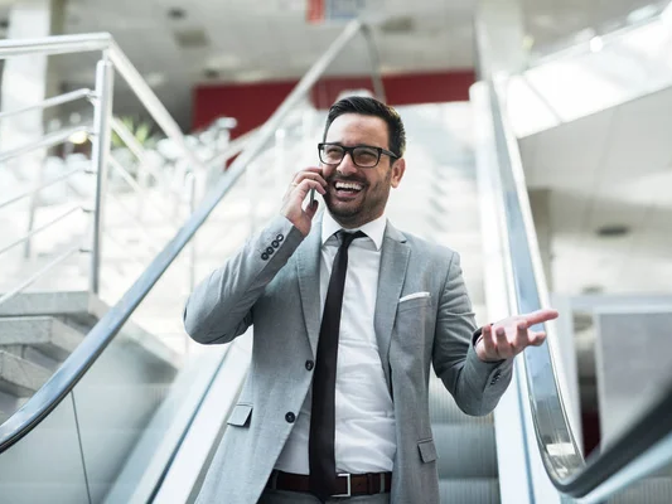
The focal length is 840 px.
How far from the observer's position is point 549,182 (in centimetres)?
893

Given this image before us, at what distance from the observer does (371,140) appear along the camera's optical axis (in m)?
1.89

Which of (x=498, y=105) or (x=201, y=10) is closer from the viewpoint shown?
(x=498, y=105)

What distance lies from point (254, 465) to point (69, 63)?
40.6ft

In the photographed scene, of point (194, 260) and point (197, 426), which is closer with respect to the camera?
point (197, 426)

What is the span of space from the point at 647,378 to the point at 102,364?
4.75m

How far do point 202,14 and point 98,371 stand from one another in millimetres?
10285

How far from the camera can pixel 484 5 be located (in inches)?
449

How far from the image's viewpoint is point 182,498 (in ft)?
8.55

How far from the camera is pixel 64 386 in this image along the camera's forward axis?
210 centimetres

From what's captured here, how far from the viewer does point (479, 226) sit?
6100 mm

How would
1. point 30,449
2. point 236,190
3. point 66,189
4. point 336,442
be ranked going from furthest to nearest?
point 66,189
point 236,190
point 30,449
point 336,442

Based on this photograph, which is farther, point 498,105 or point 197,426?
point 498,105

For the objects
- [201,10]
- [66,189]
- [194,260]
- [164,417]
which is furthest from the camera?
[201,10]

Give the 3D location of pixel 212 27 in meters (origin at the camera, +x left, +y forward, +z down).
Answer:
(1.82, 12.44, -3.32)

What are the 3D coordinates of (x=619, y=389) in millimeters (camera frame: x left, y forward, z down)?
(-2169, 6385, 1055)

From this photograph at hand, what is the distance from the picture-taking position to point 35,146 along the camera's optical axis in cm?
324

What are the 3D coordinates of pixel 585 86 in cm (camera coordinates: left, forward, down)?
(-227, 759, -150)

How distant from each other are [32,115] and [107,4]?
2.12 metres

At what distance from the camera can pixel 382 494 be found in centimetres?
173

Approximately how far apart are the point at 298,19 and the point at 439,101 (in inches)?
116

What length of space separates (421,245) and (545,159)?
6698 millimetres

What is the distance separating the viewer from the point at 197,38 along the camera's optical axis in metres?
12.8
